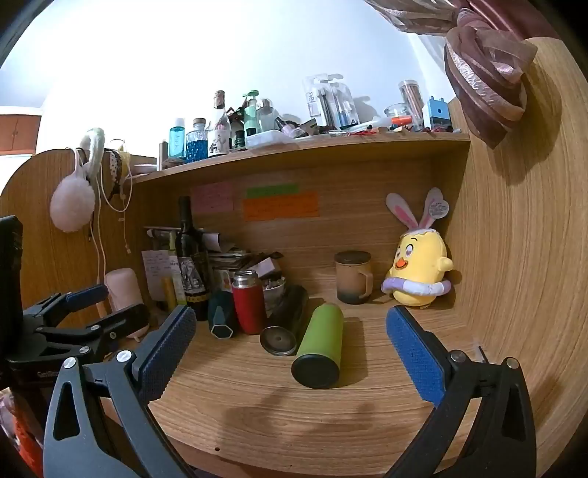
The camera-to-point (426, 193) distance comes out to 51.0 centimetres.
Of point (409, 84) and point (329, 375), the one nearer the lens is point (329, 375).
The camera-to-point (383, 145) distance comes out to 34.9 centimetres.
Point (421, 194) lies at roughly 51.4 centimetres from the camera.
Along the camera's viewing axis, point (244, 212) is 62.9 centimetres out.
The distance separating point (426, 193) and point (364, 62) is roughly 42.5 centimetres.
